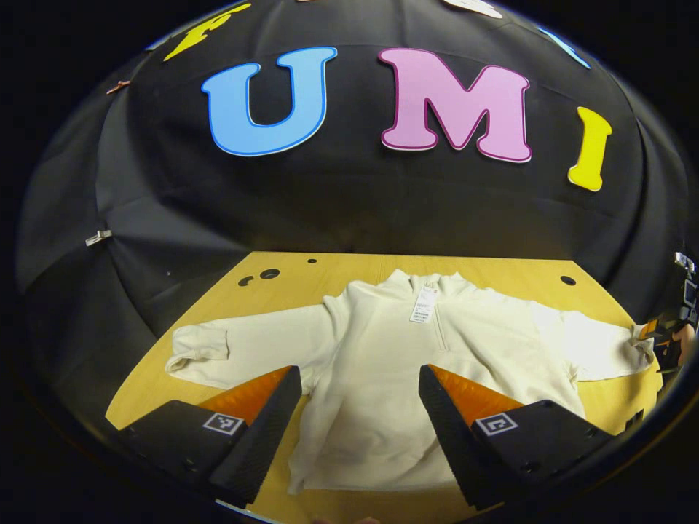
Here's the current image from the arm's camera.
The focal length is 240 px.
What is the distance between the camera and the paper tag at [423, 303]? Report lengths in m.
about 0.427 m
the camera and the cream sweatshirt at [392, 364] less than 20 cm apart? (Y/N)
N
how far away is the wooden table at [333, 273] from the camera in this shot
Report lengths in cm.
about 57.4 cm
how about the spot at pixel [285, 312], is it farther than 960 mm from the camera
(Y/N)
N
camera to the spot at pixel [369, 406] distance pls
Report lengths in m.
about 0.236 m
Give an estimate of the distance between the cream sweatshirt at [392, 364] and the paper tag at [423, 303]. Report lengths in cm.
about 16.6 cm
